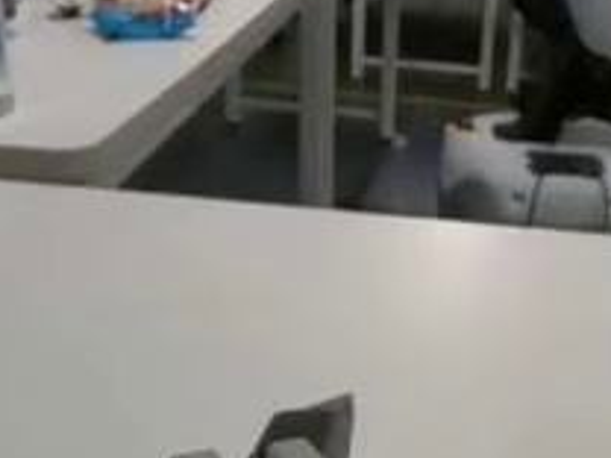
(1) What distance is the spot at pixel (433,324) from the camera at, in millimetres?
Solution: 497
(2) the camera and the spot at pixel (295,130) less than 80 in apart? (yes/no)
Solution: No.
